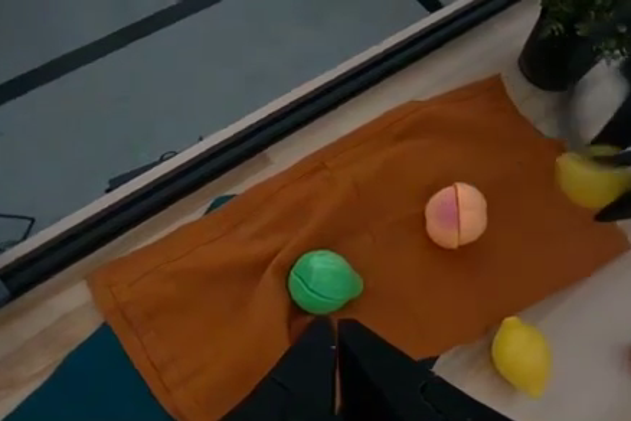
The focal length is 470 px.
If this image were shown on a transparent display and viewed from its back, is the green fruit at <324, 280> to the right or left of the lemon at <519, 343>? right
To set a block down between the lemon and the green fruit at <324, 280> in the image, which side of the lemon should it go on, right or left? left
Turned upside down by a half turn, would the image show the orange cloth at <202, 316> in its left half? no
